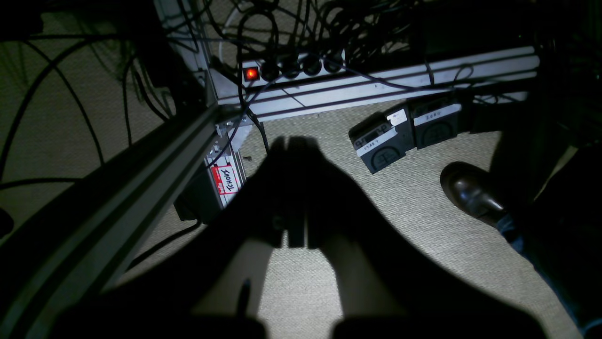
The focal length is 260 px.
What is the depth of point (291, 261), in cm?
83.0
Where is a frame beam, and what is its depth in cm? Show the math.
Position in the image: (118, 188)
Endpoints: (77, 183), (133, 256)
Apparent span = √((133 - 77)² + (256 - 183)²) = 92 px
True span ≈ 8.2 cm
Depth = focal length × true span / apparent span = 260 × 8.2 / 92 = 23.2 cm
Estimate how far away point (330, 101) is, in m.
0.532
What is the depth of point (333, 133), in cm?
63.3
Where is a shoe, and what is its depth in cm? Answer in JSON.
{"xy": [470, 190], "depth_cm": 63.6}
